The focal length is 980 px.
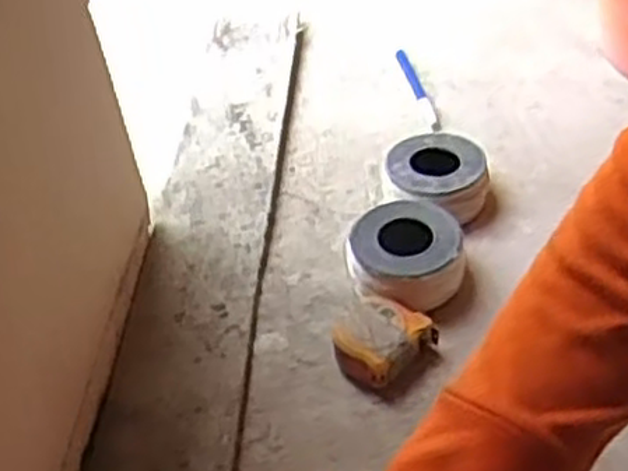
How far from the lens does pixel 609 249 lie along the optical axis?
16.32 inches

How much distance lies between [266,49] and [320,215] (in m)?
0.261

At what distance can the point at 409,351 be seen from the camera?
69.8cm

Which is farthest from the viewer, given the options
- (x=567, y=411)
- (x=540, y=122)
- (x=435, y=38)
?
(x=435, y=38)

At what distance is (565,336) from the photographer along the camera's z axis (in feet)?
1.343

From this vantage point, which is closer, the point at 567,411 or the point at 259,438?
the point at 567,411

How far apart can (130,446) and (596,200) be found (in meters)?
0.390

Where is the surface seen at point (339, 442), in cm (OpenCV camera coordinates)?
(1.7, 14.3, 67.4)

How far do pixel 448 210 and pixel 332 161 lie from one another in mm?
142

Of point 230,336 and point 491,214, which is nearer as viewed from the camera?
point 230,336

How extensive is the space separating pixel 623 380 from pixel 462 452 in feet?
0.242

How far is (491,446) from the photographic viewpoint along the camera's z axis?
15.69 inches

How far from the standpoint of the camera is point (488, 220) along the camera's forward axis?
2.686 ft

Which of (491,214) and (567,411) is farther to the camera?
(491,214)

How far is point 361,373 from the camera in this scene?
2.268 feet

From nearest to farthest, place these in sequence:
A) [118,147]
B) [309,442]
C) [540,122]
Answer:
[309,442], [118,147], [540,122]

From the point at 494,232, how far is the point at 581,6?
318 millimetres

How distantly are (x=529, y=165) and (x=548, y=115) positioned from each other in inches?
2.53

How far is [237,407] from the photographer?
687 mm

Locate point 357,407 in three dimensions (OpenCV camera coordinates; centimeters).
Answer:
(3.1, 12.3, 69.4)

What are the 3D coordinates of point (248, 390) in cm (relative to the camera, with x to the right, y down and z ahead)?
(-4.8, 11.2, 70.8)

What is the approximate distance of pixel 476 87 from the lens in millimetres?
944

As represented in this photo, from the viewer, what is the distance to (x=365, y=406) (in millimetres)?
695
